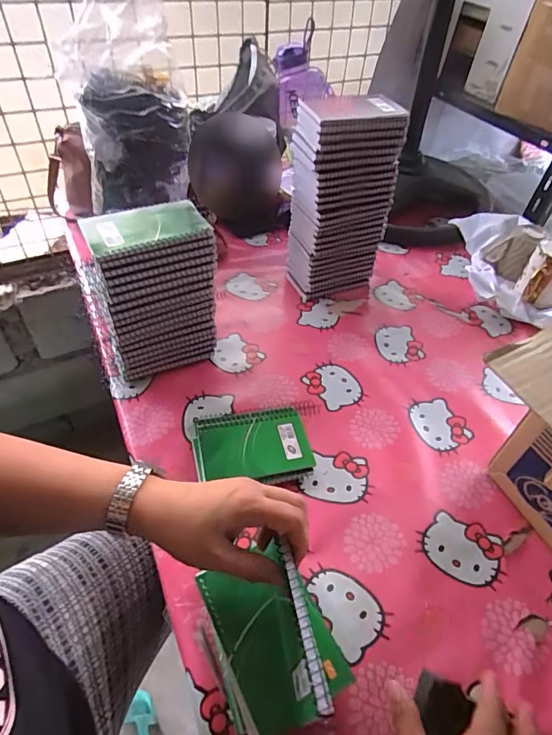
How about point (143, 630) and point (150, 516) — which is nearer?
point (150, 516)

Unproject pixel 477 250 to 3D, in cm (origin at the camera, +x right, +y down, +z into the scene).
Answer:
(39.4, -22.8, 86.1)

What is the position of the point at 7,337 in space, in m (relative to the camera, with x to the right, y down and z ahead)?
(-0.639, -0.071, 1.082)

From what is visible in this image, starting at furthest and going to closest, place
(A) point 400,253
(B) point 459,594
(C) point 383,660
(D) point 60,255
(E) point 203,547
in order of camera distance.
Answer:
(D) point 60,255 > (A) point 400,253 > (B) point 459,594 > (C) point 383,660 > (E) point 203,547

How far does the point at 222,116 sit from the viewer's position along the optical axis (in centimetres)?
90.4

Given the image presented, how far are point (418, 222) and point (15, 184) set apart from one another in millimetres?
834

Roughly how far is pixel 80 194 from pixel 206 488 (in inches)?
29.56

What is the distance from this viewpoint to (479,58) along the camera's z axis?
1.001m

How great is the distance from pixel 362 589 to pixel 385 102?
0.619m

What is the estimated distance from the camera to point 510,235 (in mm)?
793

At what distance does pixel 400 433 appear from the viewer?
0.584m

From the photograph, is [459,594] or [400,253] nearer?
[459,594]

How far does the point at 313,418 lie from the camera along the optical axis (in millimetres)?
583

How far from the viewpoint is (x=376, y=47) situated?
3.571ft

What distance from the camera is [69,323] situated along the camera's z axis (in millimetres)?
1122

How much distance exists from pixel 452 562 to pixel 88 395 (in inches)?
38.27

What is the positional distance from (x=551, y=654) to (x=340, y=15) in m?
1.221

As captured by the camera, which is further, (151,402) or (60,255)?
(60,255)

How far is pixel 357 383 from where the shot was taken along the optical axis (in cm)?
63.7

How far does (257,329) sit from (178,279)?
19.6 cm

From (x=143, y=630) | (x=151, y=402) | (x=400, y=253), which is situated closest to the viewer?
(x=143, y=630)

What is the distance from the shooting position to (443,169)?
39.23 inches

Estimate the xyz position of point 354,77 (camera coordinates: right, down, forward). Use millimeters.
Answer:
(206, -752, 1156)
